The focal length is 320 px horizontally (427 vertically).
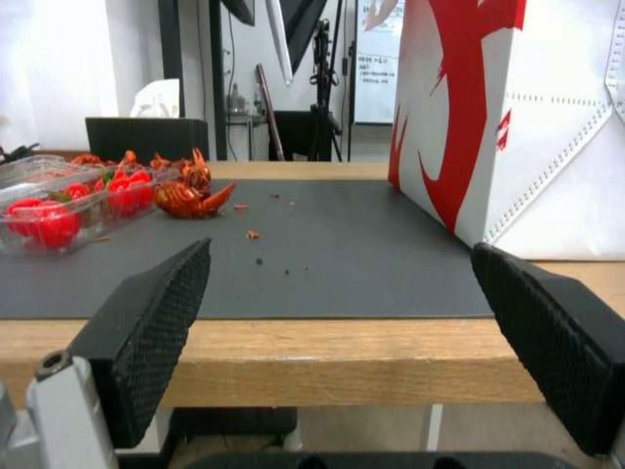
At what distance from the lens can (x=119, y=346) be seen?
0.236 ft

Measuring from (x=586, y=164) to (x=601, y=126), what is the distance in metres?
0.023

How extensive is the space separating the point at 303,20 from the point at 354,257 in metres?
1.226

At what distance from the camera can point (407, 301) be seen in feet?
0.651

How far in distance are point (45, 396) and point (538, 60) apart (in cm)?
29.6

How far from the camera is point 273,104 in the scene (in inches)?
105.80

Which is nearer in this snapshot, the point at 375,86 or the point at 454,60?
the point at 454,60

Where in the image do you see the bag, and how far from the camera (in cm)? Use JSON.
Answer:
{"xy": [520, 118], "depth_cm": 23.5}

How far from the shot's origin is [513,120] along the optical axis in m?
0.235

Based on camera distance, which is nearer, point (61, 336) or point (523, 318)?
point (523, 318)

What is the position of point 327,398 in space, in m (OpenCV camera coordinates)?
(0.007, 0.061, 0.158)

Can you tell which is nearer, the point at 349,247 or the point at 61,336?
the point at 61,336

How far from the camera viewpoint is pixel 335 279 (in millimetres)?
226

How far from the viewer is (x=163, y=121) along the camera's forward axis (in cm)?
67.5

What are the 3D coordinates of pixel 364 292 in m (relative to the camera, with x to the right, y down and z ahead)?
(0.033, 0.028, 0.209)

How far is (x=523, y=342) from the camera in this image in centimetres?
9.5

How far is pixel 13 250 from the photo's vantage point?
0.263 meters

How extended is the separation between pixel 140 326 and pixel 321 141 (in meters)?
2.142
